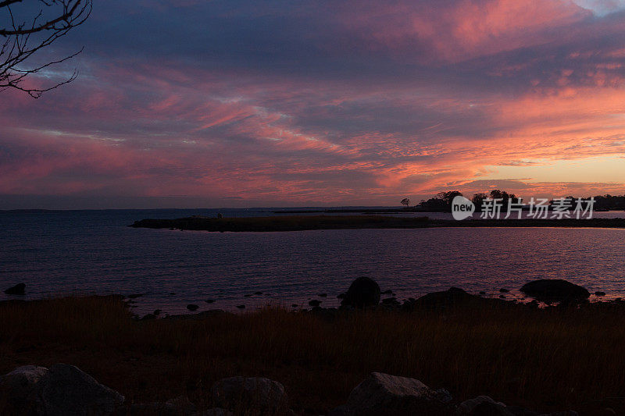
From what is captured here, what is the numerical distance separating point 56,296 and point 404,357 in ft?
58.8

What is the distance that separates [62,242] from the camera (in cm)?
6269

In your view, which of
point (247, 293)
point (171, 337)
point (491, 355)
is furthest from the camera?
point (247, 293)

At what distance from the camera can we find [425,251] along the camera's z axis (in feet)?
152

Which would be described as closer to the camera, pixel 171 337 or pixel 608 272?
pixel 171 337

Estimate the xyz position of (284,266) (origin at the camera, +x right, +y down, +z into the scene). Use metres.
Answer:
(-2.59, 5.46, 35.12)

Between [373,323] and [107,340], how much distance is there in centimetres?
758

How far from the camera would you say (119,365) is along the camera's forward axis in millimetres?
8492

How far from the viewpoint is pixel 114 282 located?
28250 mm

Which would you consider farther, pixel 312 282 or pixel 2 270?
pixel 2 270

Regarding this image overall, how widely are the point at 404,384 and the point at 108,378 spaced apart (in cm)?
591

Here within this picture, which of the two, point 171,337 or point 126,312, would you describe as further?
point 126,312

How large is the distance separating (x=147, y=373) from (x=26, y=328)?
635cm

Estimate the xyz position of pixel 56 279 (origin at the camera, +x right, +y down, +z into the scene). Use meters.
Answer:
(-20.47, 5.75, 30.14)

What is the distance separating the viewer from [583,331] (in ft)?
35.4

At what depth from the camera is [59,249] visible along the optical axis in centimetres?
5206

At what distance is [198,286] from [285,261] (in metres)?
13.4

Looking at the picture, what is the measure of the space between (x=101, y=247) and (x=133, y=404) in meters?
55.8

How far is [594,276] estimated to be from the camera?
30.0m

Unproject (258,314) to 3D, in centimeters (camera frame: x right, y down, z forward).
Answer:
(-176, 348, 1236)

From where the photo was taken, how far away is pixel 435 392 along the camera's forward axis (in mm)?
5785

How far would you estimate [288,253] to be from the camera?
45.4m

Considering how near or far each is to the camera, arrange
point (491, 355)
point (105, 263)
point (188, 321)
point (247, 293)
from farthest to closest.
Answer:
1. point (105, 263)
2. point (247, 293)
3. point (188, 321)
4. point (491, 355)
